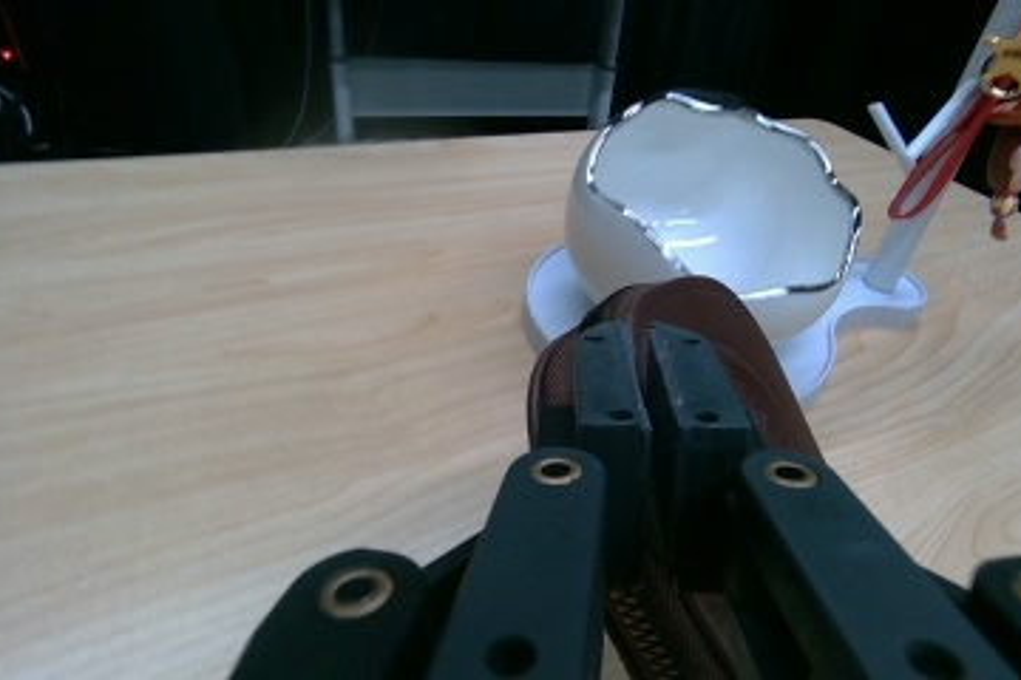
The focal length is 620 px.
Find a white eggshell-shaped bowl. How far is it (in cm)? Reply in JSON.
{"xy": [707, 196], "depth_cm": 34.4}
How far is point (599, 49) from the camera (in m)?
1.81
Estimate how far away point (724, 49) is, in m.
1.80
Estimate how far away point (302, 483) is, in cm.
23.2
